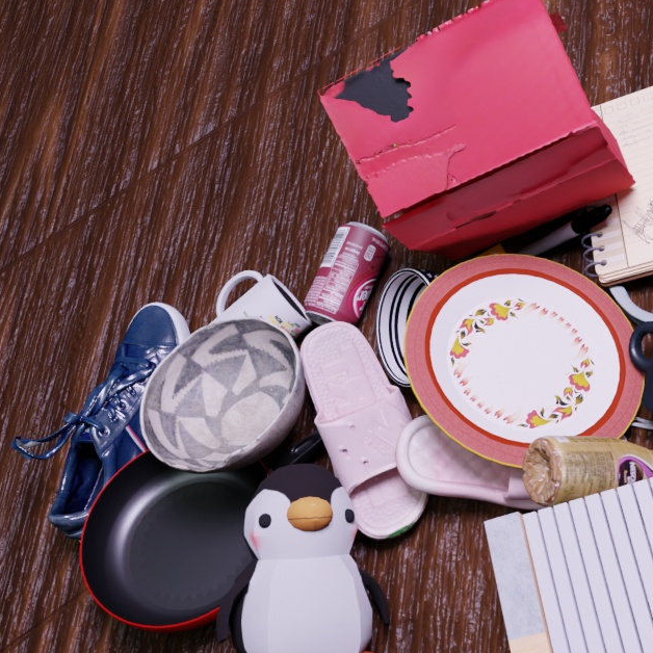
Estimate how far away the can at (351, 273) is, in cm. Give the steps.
Edge pixels: (366, 224), (320, 325)
True size across the line of sight ≈ 12.3 cm
Size in the image = √((366 − 320)² + (325 − 224)²) = 111 px
Focal length ≈ 950 px
Depth = focal length × true size / size in the image = 950 × 12.3 / 111 = 105.3 cm
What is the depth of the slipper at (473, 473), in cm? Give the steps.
Edge pixels: (404, 428), (540, 507)
True size across the line of sight ≈ 14.8 cm
Size in the image = √((540 − 404)² + (507 − 428)²) = 157 px
Depth = focal length × true size / size in the image = 950 × 14.8 / 157 = 89.6 cm
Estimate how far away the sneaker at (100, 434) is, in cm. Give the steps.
Edge pixels: (189, 330), (48, 518)
True size across the line of sight ≈ 26.6 cm
Size in the image = √((189 − 48)² + (518 − 330)²) = 235 px
Depth = focal length × true size / size in the image = 950 × 26.6 / 235 = 107.5 cm
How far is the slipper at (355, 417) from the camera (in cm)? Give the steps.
Edge pixels: (325, 323), (406, 531)
True size across the line of sight ≈ 22.4 cm
Size in the image = √((406 − 325)² + (531 − 323)²) = 223 px
Depth = focal length × true size / size in the image = 950 × 22.4 / 223 = 95.4 cm
